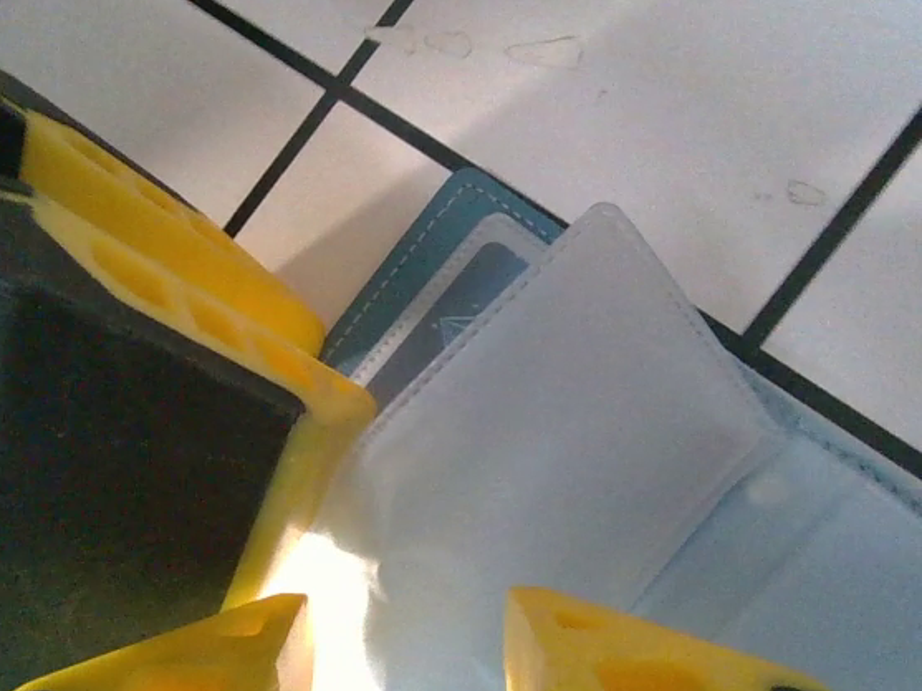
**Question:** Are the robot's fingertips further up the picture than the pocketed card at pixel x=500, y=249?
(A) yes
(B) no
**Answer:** (B)

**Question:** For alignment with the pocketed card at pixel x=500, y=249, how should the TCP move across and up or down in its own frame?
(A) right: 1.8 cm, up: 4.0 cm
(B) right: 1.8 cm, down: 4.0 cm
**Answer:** (A)

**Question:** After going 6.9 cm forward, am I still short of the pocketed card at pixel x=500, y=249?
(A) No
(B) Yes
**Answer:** (A)

